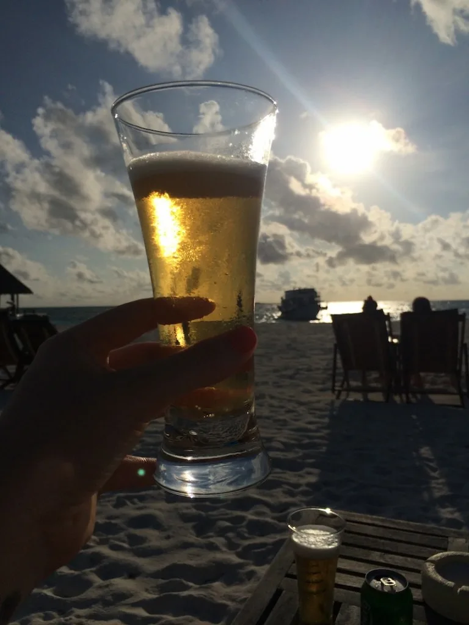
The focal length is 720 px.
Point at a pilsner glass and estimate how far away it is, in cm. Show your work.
Position in the image: (202, 256)
Edges: (192, 83), (217, 493)
Apparent size = sqrt((217 - 192)^2 + (493 - 83)^2) = 411 px
True size: about 17.8 cm
Distance from the camera = focal length * true size / apparent size = 720 * 17.8 / 411 = 31.2 cm
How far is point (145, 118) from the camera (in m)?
0.327
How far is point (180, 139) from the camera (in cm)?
31.6
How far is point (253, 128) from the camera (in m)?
0.329
